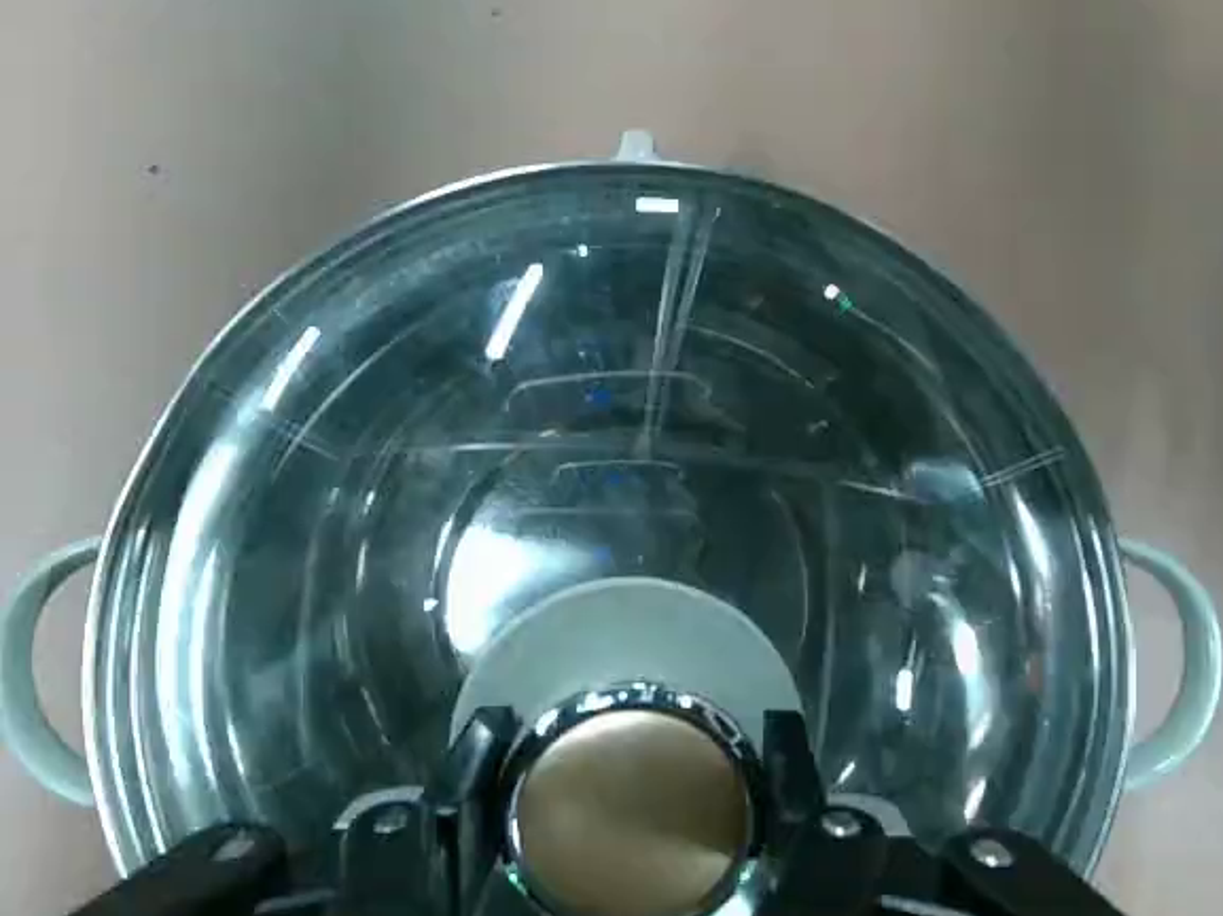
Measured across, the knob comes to 3.7 centimetres.
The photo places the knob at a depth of 13.5 centimetres.
